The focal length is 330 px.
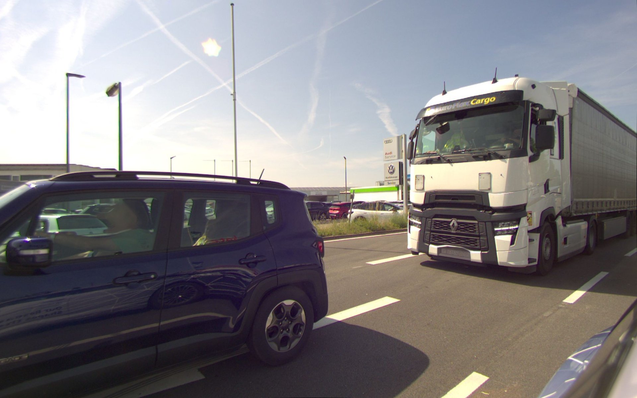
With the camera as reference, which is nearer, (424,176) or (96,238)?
(96,238)

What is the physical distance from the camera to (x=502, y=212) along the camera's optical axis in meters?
5.87

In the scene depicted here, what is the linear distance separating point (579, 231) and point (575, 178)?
1.23 meters

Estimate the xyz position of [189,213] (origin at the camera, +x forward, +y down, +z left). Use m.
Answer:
(2.61, 0.14, 0.99)

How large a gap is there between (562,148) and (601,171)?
3.32 m

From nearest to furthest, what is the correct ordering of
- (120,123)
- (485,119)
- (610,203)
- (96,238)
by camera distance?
(96,238) → (485,119) → (120,123) → (610,203)

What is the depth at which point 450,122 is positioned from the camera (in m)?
8.08

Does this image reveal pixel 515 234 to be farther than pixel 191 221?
Yes

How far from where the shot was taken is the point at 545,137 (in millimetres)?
5739

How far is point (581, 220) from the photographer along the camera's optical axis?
770cm

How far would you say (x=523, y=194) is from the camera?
5717mm

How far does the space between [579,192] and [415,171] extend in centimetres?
391

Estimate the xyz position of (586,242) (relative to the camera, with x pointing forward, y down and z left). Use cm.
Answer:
(815, 112, -674)

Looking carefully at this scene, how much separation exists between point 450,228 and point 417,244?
2.83 feet

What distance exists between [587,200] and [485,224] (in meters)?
4.09

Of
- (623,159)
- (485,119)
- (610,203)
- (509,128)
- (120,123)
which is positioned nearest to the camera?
(509,128)

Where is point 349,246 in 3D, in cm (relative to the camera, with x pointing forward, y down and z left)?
(991, 148, -107)

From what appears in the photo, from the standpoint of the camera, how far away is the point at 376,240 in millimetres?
10917

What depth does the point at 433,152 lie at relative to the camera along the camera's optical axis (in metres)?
7.00

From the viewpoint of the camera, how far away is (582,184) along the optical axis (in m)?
7.62

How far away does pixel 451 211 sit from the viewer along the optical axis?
255 inches

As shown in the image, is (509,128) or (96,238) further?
(509,128)

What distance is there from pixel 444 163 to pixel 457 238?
1462 millimetres
